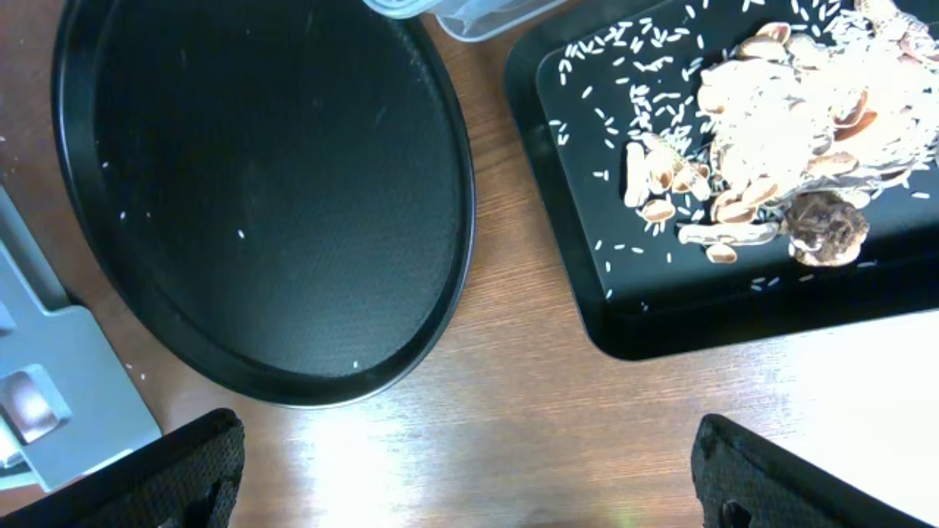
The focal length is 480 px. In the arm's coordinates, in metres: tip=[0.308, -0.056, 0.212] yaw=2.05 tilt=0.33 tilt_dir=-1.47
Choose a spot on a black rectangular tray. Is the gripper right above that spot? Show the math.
Black rectangular tray: pixel (663, 308)
Where the gripper would land: (573, 221)
Offset right in the image ≈ 0.058 m
Offset up in the image ≈ -0.053 m
Image right, in the arm's axes = (cos(yaw), sin(yaw)) = (cos(2.05), sin(2.05)) = (-0.461, 0.887)
Image up, in the arm's axes = (-sin(yaw), cos(yaw)) = (-0.887, -0.461)
Move = offset right × image right + offset up × image up = 0.058 × (-0.461, 0.887) + (-0.053) × (-0.887, -0.461) = (0.020, 0.076) m
New position = tip + move = (0.308, -0.056) + (0.020, 0.076) = (0.328, 0.020) m
Distance to move = √(0.020² + 0.076²) = 0.079 m
Lined up (within 0.02 m)? 0.079 ≥ 0.02, so no
